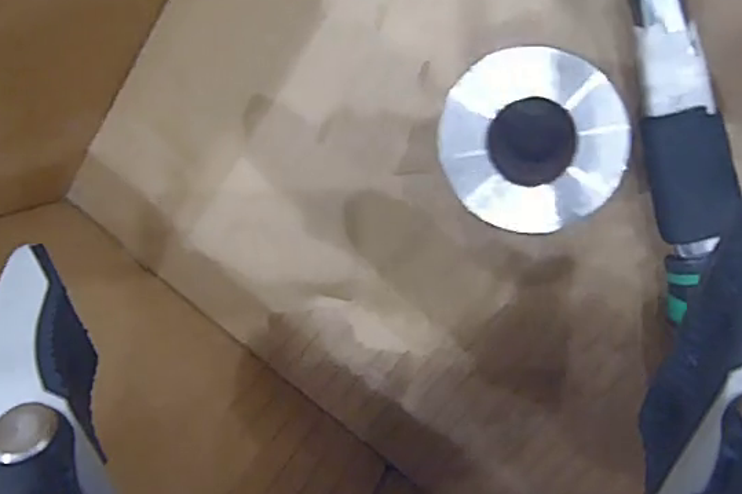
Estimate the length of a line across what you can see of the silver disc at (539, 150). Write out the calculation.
Physical span ≈ 4.3 cm
Opposite edges: (491, 54), (575, 220)
Apparent span = √((575 − 491)² + (220 − 54)²) = 186 px
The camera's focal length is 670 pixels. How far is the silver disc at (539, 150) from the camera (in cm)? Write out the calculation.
Depth = focal length × physical span / apparent span = 670 × 4.3 / 186 = 15.5 cm
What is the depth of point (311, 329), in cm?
21.2
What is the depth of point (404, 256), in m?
0.201
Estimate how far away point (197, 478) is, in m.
0.173
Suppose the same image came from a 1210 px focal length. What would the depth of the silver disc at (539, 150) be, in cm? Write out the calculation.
Depth = focal length × physical span / apparent span = 1210 × 4.3 / 186 = 28.0 cm
